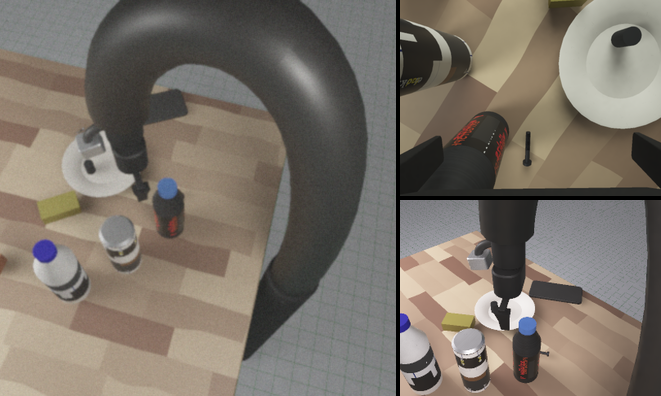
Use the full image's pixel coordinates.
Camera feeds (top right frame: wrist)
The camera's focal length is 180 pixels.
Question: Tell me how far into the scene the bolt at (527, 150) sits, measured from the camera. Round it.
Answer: 9 inches

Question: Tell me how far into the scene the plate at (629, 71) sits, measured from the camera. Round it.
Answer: 8 inches

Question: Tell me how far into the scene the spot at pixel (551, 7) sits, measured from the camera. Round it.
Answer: 8 inches

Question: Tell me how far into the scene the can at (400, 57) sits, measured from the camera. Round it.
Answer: 4 inches

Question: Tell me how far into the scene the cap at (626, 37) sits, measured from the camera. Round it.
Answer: 7 inches

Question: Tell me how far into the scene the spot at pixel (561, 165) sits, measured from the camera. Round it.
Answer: 9 inches

